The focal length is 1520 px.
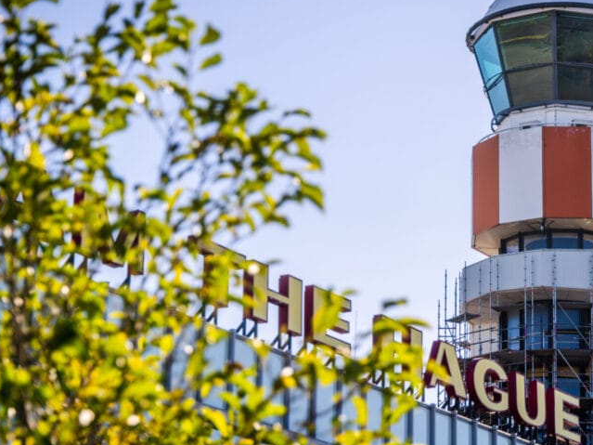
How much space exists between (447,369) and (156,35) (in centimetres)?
3923

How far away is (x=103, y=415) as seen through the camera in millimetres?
14207

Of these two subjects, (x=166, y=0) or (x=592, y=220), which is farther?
(x=592, y=220)

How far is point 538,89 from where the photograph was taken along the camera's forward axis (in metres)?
76.1

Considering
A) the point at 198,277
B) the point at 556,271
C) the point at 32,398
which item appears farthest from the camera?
the point at 556,271

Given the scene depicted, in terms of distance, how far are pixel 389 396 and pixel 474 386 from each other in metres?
38.6

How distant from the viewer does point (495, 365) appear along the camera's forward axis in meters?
55.3

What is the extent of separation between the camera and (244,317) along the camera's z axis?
4305 cm

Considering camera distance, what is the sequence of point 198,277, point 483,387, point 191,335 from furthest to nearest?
point 483,387 > point 191,335 > point 198,277

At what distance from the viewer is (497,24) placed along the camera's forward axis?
76713 millimetres

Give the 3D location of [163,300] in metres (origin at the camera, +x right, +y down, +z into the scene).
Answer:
(-1.31, 0.77, 15.10)

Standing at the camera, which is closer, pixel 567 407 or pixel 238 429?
pixel 238 429

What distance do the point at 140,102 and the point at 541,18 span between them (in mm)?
62748

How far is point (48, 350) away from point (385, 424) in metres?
3.30

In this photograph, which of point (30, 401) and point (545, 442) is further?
point (545, 442)

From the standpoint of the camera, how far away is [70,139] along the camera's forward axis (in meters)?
14.7

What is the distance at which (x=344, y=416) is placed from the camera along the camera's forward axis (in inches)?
1613

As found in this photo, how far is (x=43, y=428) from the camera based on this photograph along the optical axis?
45.3 ft

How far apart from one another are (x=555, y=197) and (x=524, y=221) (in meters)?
1.94

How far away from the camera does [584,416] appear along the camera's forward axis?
7271cm

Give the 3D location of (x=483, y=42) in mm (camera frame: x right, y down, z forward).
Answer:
(9601, -9273, 77931)

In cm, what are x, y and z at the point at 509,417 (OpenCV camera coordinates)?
(800, 734, 5700)

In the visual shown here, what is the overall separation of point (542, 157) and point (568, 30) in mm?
6534
